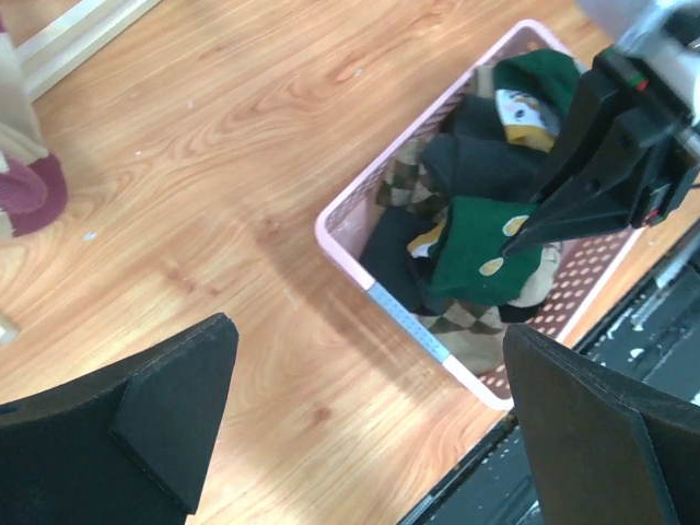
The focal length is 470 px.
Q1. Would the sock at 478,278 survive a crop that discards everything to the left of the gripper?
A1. yes

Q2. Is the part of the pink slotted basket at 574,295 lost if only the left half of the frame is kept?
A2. yes

